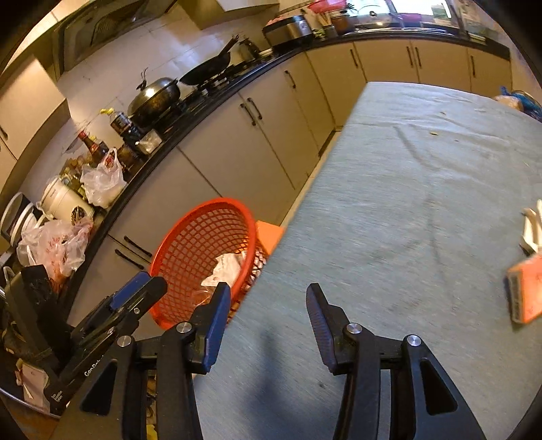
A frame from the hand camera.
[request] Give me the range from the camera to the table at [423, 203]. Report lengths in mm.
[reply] around 163 millimeters
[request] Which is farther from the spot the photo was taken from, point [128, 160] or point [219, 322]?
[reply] point [128, 160]
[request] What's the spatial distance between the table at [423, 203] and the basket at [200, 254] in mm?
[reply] around 360 millimeters
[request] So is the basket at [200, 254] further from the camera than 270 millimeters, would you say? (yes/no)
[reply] yes
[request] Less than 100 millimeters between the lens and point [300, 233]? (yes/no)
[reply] no
